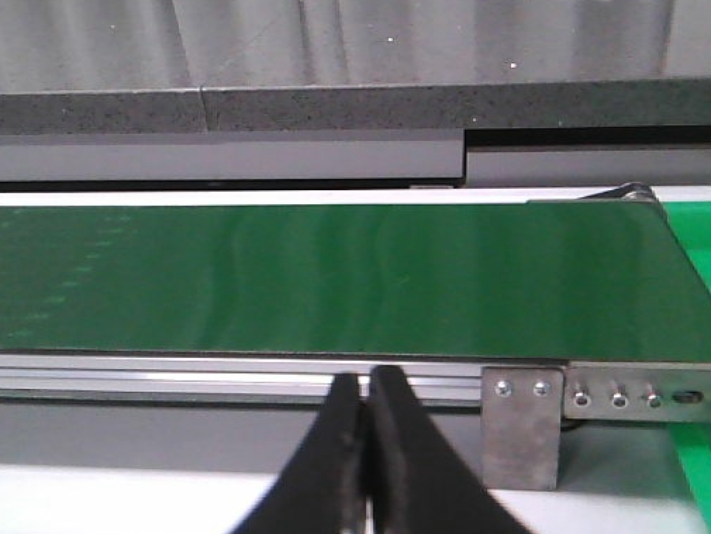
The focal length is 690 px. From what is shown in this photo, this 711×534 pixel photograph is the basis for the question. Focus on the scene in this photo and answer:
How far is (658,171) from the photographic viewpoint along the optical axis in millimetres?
589

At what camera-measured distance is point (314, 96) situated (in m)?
0.570

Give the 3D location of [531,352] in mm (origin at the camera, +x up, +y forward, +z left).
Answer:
(-36, 295, -74)

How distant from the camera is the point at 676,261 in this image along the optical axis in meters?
0.352

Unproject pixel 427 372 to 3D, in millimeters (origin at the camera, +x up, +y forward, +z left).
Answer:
(-45, 299, -31)

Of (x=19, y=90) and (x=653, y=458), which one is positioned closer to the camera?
(x=653, y=458)

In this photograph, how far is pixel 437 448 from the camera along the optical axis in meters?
0.088

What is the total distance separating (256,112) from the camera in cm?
58.2

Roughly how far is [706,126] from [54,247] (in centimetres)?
50.5

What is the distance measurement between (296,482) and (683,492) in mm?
290

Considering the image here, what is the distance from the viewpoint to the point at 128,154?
2.069 feet

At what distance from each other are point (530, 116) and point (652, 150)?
11.3 cm

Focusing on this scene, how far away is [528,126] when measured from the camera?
1.847 ft

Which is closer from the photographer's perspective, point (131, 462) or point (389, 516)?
point (389, 516)

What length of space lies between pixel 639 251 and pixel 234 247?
0.219 metres

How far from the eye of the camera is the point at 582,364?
0.941ft

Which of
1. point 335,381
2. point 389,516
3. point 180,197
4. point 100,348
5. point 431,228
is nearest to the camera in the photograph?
point 389,516

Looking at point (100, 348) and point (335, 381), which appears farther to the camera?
point (100, 348)

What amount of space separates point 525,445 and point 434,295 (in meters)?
0.080

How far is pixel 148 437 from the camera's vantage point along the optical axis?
0.367 metres

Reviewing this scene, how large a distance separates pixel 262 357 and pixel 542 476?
0.448ft

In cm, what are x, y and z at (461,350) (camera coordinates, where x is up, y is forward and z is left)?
(-3.6, 30.1, -4.6)

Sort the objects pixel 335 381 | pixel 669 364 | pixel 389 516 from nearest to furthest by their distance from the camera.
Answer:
pixel 389 516 < pixel 335 381 < pixel 669 364
